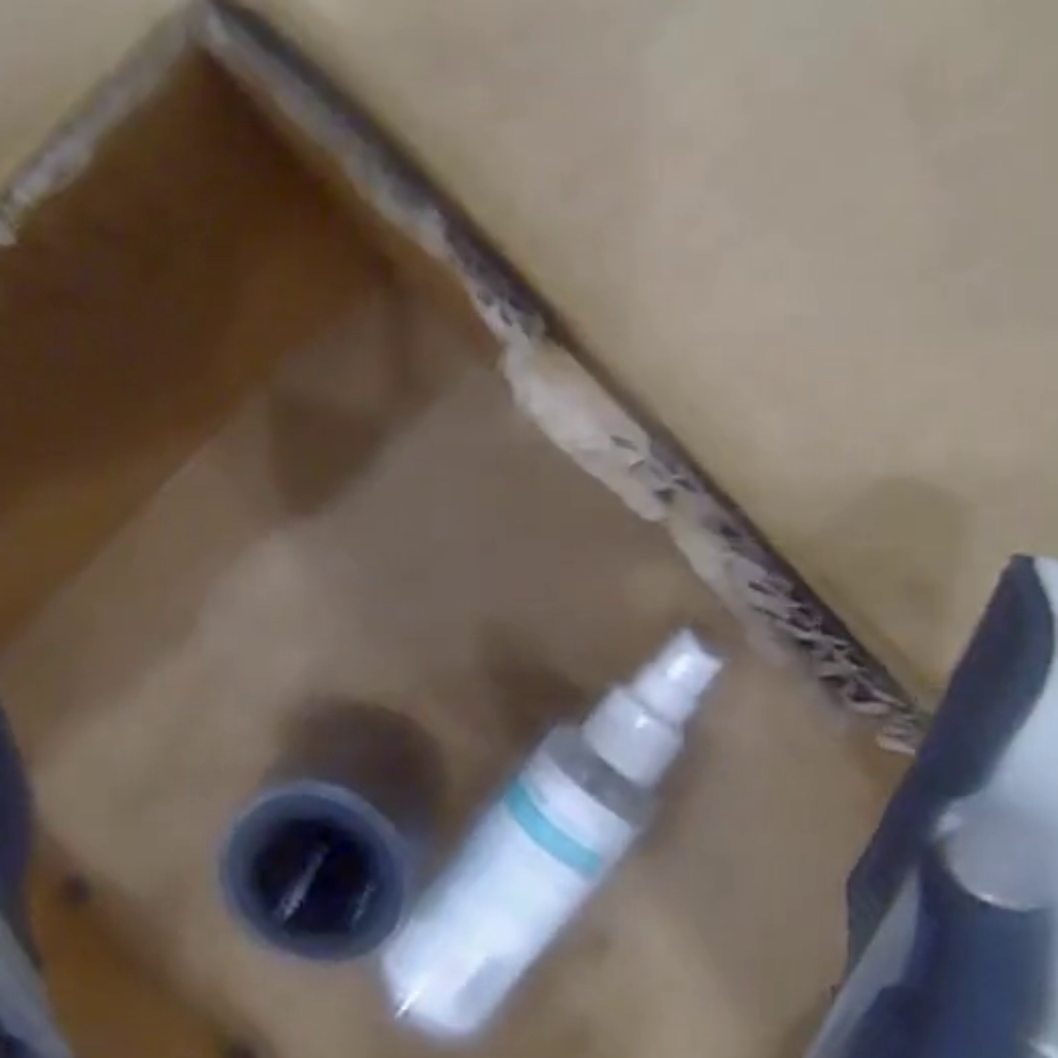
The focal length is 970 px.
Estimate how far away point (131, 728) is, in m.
0.318
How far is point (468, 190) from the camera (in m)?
0.131
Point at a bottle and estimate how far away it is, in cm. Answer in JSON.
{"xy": [581, 803], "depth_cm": 26.9}
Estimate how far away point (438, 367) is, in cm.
29.1
